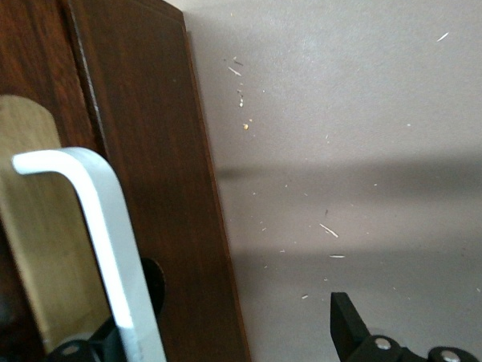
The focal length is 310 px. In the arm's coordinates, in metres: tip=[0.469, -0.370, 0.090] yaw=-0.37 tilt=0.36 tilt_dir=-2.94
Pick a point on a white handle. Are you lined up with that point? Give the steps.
White handle: at (90, 173)
Where the gripper would land: (283, 230)
Offset right in the image ≈ -0.034 m
Offset up in the image ≈ 0.081 m
Image right, in the arm's axes = (cos(yaw), sin(yaw)) = (cos(-0.37), sin(-0.37)) = (0.932, -0.362)
Image up, in the arm's axes = (-sin(yaw), cos(yaw)) = (0.362, 0.932)
Move = offset right × image right + offset up × image up = -0.034 × (0.932, -0.362) + 0.081 × (0.362, 0.932) = (-0.002, 0.088) m
Goal = tip + move = (0.469, -0.370) + (-0.002, 0.088) = (0.467, -0.282) m
Length of the move = √((-0.002)² + 0.088²) = 0.088 m
Lined up (within 0.02 m)? 0.088 ≥ 0.02, so no
